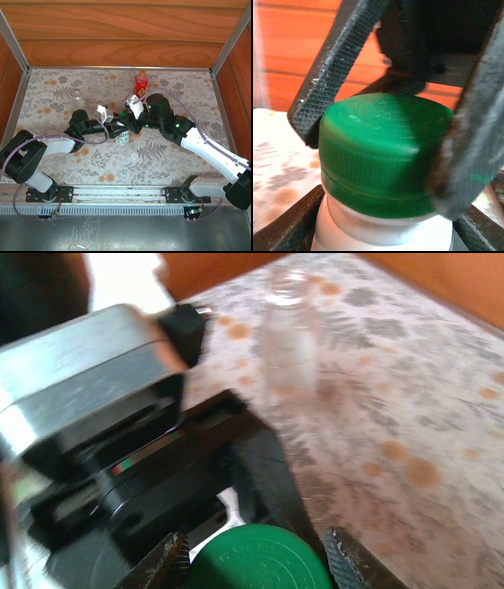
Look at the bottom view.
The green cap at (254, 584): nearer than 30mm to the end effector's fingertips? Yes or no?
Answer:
Yes
